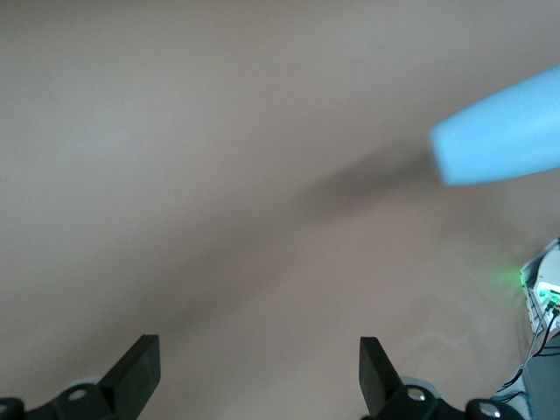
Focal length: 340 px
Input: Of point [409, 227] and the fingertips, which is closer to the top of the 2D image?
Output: point [409, 227]
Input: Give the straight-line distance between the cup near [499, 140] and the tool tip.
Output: 26.1 centimeters
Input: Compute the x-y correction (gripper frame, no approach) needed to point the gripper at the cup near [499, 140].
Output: right 19.4 centimeters; up 11.3 centimeters
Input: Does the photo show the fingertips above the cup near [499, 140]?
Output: no
